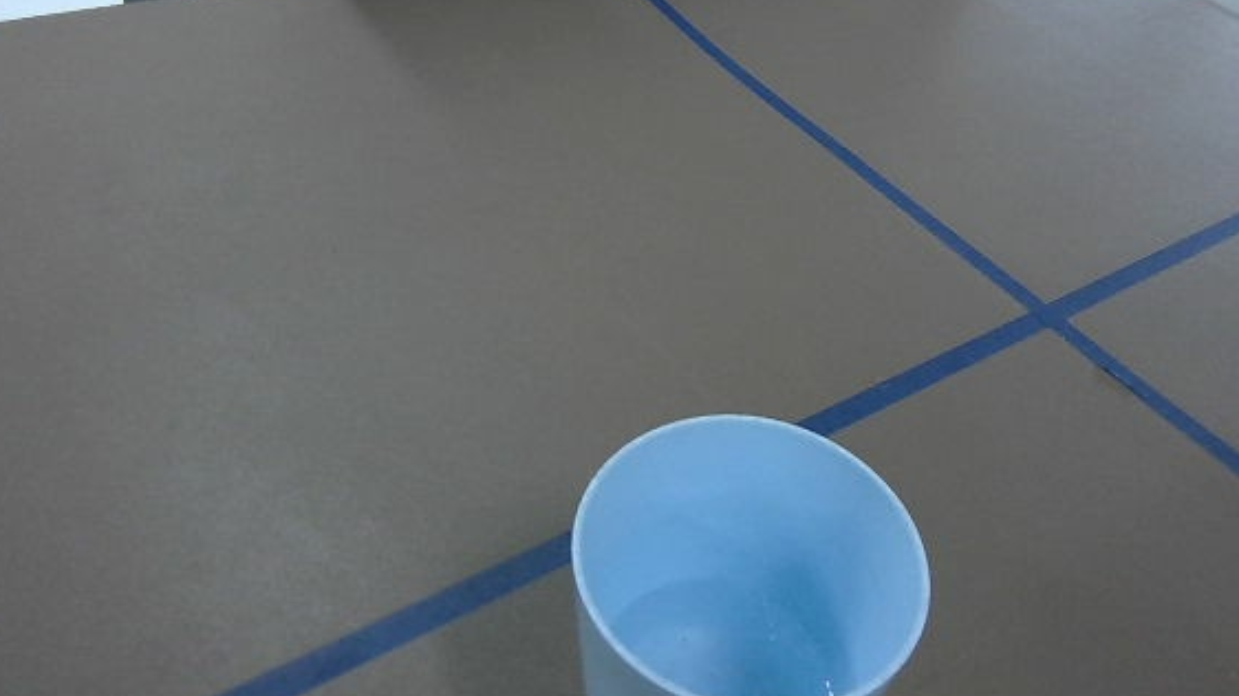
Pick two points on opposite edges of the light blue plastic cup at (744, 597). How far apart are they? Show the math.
True size ≈ 7.3 cm
Edges: (578, 597), (927, 597)
Apparent size = 927 − 578 = 349 px
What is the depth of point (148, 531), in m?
0.30
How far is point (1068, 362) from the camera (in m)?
0.41
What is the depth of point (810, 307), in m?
0.41
